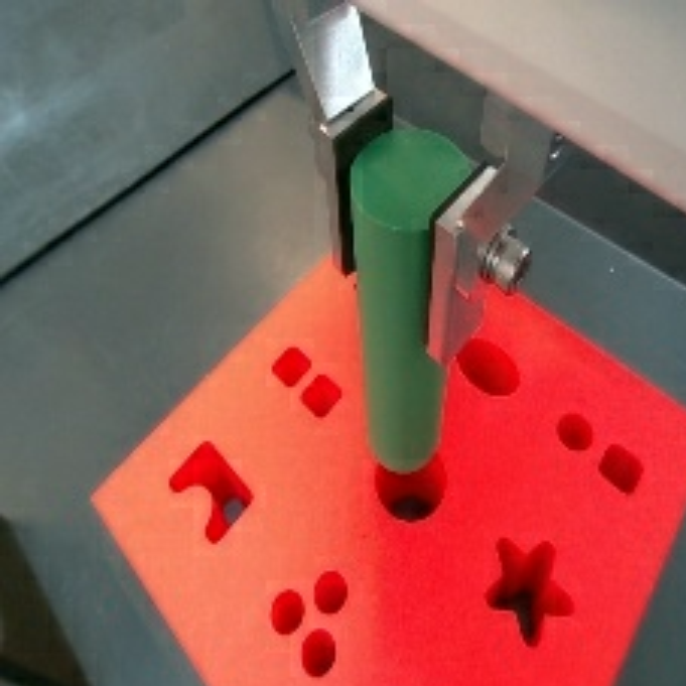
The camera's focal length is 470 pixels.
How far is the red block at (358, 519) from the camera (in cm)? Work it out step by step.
Actual span ≈ 24.6 cm
Edges: (152, 432), (633, 636)
Span in the image = √((633 − 152)² + (636 − 432)²) = 522 px
Distance = focal length × actual span ÷ span in the image = 470 × 24.6 ÷ 522 = 22.1 cm
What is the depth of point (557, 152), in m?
0.097
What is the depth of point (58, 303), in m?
0.380
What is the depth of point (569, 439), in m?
0.256
